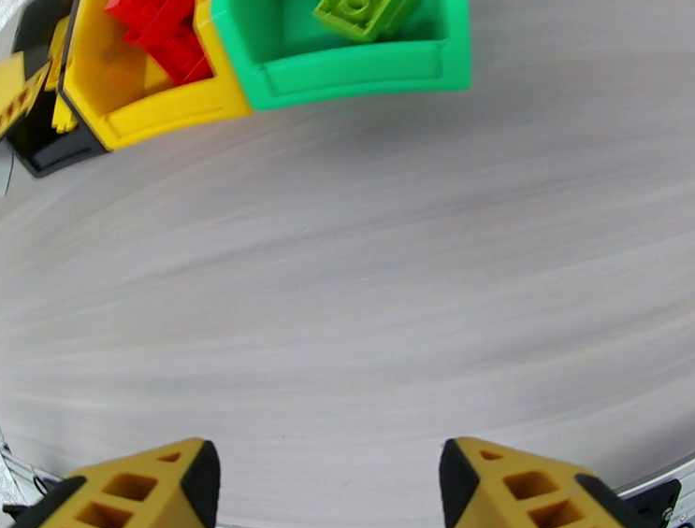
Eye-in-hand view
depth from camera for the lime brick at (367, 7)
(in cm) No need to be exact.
17 centimetres
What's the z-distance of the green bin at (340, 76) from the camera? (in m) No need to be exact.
0.18 metres
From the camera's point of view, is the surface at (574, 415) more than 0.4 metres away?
nope
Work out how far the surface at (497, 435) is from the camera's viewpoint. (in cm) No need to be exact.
22 centimetres
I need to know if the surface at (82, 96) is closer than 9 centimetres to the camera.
nope
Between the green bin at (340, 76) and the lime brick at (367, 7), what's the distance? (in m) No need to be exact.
0.04 metres
